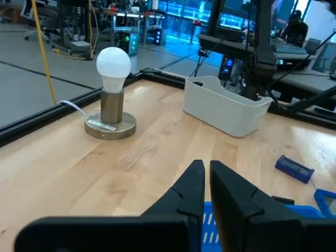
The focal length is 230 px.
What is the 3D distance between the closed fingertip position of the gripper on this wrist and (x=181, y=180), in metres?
0.03

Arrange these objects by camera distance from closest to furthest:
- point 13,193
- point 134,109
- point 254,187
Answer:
point 254,187 → point 13,193 → point 134,109

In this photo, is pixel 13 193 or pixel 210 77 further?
pixel 210 77

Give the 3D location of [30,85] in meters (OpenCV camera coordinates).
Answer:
(-1.612, -0.473, 2.785)

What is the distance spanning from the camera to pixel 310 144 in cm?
54.5

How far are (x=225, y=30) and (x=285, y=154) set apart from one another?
2.811 ft

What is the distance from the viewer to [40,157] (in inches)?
13.71

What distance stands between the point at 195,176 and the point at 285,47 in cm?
133.3

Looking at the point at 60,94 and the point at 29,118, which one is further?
the point at 60,94

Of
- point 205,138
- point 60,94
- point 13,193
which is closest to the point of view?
point 13,193

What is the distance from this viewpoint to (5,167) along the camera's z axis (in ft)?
1.05

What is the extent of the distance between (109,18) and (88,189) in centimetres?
439.7

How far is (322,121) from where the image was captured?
68.0cm

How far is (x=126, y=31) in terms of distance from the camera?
4.04 metres

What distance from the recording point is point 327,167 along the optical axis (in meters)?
0.46

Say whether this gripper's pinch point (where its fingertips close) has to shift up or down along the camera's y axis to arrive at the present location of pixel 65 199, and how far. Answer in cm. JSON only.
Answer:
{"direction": "down", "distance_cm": 6.9}

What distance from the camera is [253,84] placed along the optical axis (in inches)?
27.30

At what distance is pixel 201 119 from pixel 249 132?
4.69 inches

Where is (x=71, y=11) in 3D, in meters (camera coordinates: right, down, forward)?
(-1.630, -1.934, 3.960)

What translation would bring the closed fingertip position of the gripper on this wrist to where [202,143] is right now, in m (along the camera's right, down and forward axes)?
(0.053, 0.016, 0.354)

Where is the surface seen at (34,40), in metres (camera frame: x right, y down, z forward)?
(-2.654, -1.714, 4.730)

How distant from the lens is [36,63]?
11.778 ft

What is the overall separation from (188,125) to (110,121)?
18.0cm

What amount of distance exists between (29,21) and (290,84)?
5.87 meters

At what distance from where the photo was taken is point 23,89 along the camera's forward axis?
264.9cm

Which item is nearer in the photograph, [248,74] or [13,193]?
[13,193]

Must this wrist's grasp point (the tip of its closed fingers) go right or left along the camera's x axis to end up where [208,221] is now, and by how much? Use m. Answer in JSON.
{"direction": "right", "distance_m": 0.024}
